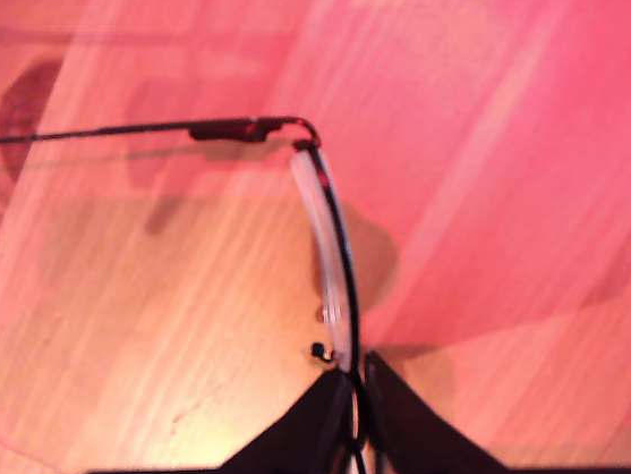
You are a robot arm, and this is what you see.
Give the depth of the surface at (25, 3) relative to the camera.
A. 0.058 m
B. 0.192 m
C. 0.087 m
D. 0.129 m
D
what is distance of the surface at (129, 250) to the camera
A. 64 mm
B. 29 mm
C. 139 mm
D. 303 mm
C
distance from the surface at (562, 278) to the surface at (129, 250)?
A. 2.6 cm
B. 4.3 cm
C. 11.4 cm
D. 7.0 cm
C
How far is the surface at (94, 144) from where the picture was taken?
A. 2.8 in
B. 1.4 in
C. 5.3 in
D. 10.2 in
C
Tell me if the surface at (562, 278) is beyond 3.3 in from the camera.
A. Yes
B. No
A
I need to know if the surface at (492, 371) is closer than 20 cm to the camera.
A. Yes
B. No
A
